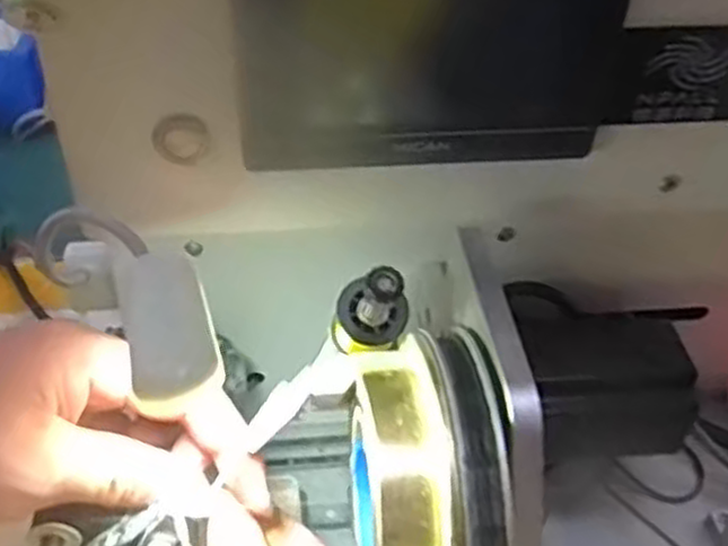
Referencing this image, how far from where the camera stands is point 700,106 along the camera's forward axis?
0.336 meters

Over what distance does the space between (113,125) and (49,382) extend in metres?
0.097

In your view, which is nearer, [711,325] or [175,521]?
[175,521]

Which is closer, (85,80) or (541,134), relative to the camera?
(85,80)

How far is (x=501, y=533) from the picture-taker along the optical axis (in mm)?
254

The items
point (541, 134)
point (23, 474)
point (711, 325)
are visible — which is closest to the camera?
point (23, 474)

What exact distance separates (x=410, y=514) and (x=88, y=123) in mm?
179

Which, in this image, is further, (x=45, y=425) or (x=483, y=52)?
(x=483, y=52)

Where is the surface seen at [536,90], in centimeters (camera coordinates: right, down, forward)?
(6.4, -6.8, 32.0)

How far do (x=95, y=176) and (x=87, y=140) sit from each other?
0.051 feet

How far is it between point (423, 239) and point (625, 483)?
0.626 feet

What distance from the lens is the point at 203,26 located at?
291 millimetres

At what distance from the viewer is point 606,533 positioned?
429mm

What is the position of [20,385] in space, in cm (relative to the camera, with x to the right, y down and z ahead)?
(-11.4, 3.7, 27.7)

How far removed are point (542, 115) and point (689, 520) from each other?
25.5cm

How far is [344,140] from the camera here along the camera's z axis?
12.61 inches

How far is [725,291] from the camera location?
468 mm

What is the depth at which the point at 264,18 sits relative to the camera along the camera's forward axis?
11.37 inches

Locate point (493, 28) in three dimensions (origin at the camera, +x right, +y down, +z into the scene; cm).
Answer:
(4.6, -8.7, 30.5)

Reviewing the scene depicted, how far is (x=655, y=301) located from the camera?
45.8 centimetres

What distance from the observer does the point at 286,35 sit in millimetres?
294

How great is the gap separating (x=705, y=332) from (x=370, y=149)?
25.9 cm

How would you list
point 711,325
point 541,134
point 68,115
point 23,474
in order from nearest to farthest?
point 23,474 < point 68,115 < point 541,134 < point 711,325
